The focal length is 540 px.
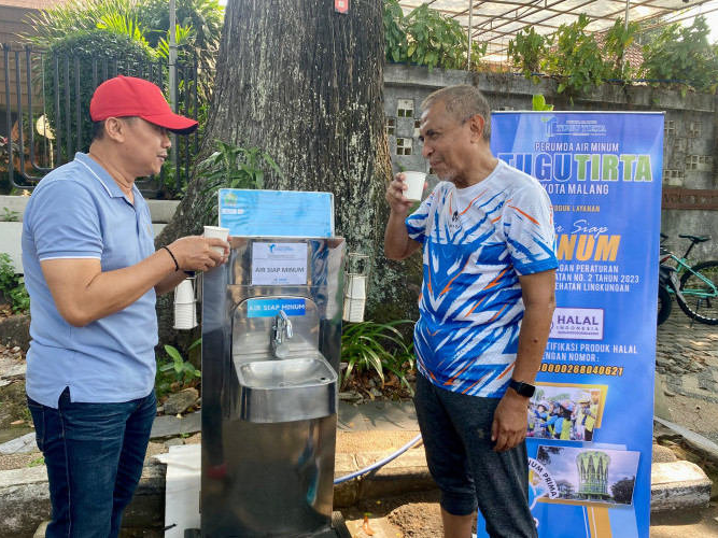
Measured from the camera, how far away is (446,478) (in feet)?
7.07

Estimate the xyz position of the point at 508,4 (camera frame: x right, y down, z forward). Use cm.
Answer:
(304, -537, 1094)

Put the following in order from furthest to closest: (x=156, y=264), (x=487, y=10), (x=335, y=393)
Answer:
(x=487, y=10)
(x=335, y=393)
(x=156, y=264)

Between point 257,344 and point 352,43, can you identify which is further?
point 352,43

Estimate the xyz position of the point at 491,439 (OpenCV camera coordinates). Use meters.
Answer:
(0.45, 0.59, 1.85)

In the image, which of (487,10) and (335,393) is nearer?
(335,393)

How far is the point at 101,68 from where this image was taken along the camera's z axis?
21.0 ft

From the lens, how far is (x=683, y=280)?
7.45 m

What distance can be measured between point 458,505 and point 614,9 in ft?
38.5

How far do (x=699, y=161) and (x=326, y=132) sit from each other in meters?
7.10

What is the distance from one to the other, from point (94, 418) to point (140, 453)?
16.4 inches

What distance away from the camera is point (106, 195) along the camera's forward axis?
1661 millimetres

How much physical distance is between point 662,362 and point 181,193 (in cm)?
562

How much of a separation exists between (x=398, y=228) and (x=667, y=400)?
3.62m

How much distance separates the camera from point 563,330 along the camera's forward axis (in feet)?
8.62

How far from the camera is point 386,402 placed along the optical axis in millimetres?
3876

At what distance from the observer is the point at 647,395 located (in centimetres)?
258

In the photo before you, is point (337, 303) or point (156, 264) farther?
point (337, 303)

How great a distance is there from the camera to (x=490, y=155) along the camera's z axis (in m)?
1.95

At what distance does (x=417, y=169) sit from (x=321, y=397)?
569 cm

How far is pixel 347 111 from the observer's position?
13.6 feet

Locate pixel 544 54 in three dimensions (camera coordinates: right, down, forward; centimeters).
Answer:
(266, -308, 773)

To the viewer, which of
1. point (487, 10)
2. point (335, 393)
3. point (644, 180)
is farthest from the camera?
point (487, 10)
